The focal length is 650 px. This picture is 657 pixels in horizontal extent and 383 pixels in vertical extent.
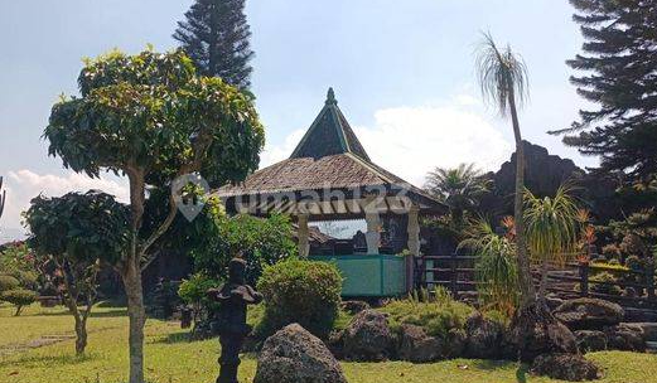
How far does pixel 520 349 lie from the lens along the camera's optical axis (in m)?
10.1

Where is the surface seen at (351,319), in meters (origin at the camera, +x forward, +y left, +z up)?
(11.94, -0.41, -2.35)

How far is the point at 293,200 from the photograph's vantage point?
16.3 metres

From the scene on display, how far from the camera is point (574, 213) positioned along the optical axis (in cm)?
1042

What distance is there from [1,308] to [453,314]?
1979cm

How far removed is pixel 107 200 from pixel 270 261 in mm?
7234

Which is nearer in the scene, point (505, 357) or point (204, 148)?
point (204, 148)

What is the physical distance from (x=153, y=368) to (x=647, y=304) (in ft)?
31.6

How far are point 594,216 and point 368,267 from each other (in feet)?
63.7

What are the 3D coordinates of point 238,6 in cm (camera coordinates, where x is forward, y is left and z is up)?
(3615, 502, 1032)

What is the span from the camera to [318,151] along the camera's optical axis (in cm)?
1943

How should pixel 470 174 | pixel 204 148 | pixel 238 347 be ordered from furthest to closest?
pixel 470 174 → pixel 204 148 → pixel 238 347

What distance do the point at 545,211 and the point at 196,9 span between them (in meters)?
29.4

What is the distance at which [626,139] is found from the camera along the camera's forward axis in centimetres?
2133

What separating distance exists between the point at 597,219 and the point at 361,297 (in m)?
20.0

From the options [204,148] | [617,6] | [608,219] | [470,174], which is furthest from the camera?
[470,174]

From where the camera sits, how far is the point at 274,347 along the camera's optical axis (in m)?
6.27

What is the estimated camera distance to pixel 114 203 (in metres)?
8.31

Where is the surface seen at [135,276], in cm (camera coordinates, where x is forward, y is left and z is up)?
(862, 261, -115)

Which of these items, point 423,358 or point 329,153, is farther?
point 329,153

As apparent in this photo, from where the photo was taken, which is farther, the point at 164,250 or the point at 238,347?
the point at 164,250

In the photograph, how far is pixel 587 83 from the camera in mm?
24647

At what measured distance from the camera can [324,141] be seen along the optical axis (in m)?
19.4
